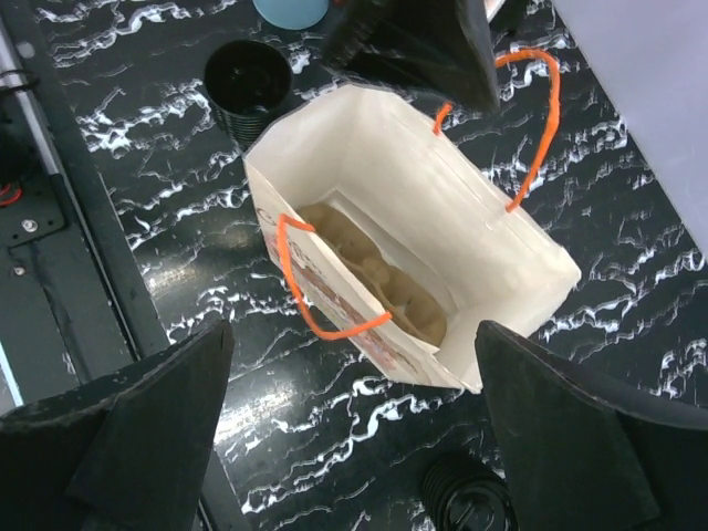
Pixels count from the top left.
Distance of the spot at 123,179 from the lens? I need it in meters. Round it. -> The depth is 0.54m.
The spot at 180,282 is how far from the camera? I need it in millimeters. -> Approximately 521mm.
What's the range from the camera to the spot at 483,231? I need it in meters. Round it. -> Depth: 0.35m.
